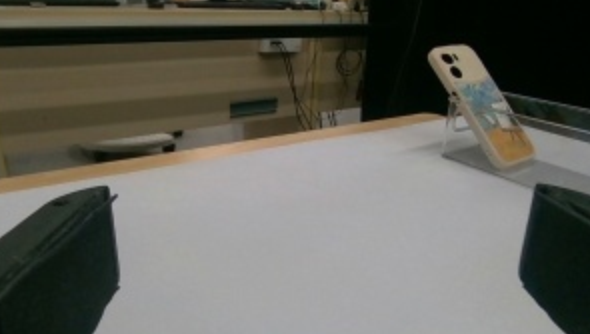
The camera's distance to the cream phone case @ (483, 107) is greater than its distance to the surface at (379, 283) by 23 centimeters.
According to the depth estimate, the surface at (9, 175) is 134 centimeters from the camera.
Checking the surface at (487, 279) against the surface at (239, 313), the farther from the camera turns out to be the surface at (487, 279).
